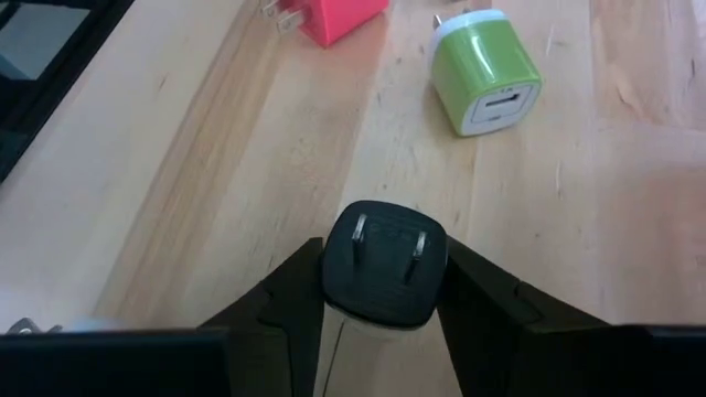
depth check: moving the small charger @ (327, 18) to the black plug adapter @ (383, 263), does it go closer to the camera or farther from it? closer
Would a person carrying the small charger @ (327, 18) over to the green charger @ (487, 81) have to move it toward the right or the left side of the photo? right
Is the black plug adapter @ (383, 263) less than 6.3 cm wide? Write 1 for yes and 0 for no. 1
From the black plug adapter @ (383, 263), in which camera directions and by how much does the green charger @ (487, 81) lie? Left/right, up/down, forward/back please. 3.8 cm right, 5.4 cm up, 3.4 cm forward
